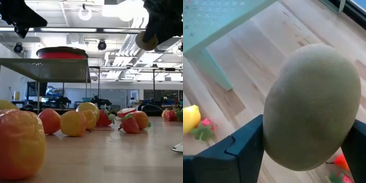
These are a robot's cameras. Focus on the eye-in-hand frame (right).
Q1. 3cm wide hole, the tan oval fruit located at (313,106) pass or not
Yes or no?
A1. No.

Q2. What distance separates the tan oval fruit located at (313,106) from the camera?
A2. Approx. 3.0in.

